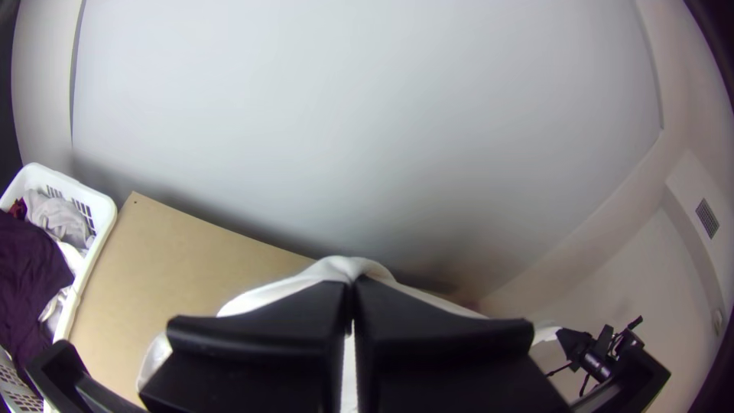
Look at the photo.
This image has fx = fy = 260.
When the point at [545, 181] and the point at [332, 64] are compared by distance to the camera, the closer is the point at [332, 64].
Between the point at [237, 82] and the point at [467, 303], the lens is nearest to the point at [237, 82].
The point at [267, 226] is at a depth of 73.9 cm.
The camera depth at the point at [154, 156] is 54.7 cm.
In camera coordinates, the point at [246, 127] has a depth of 52.4 cm.
